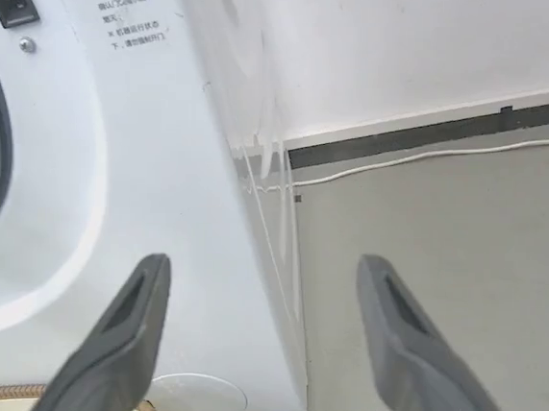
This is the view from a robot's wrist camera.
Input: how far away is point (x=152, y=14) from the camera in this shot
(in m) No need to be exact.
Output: 0.24 metres.
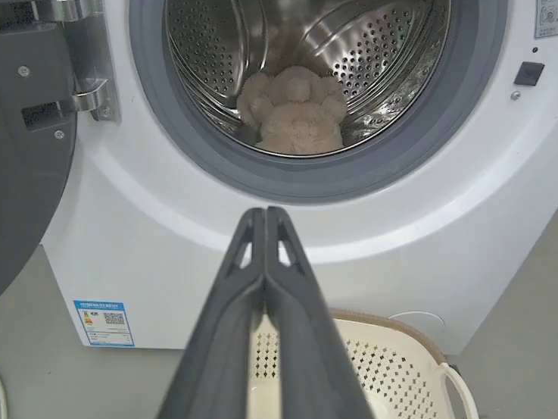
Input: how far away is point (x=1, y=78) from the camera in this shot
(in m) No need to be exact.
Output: 0.26 metres.
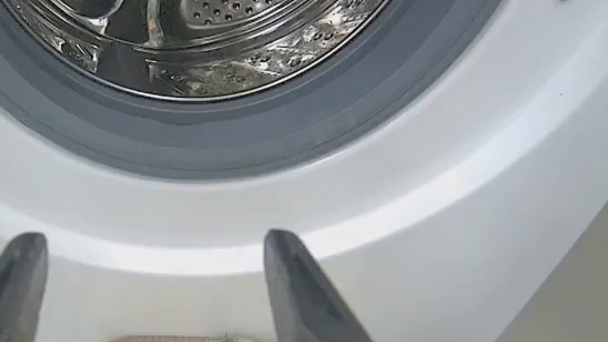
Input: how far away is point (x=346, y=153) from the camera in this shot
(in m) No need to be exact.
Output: 0.39 metres.
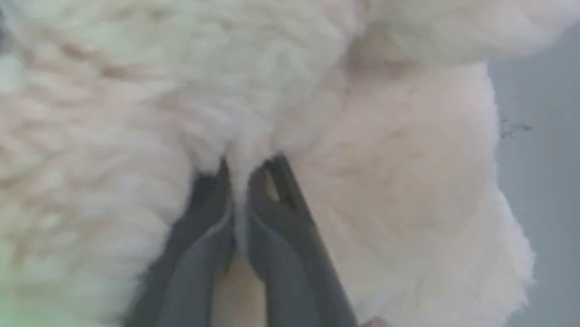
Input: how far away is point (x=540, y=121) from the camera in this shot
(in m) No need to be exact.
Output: 0.60 metres.
